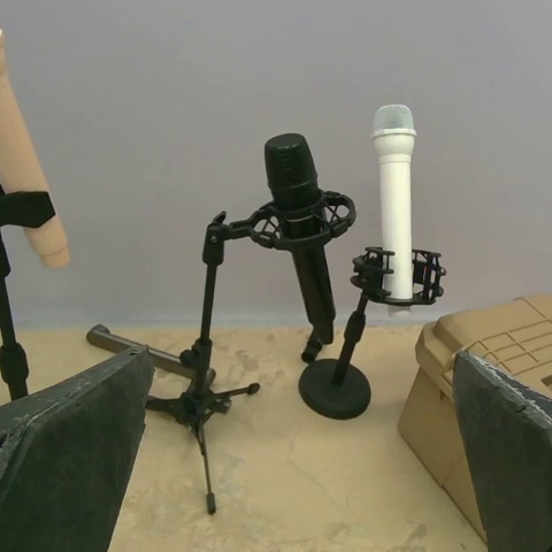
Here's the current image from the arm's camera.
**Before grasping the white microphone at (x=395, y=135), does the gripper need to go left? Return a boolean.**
False

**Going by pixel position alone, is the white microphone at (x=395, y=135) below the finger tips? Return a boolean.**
False

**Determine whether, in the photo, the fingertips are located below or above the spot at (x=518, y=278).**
Below

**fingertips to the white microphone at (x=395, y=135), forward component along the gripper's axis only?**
15.2 inches

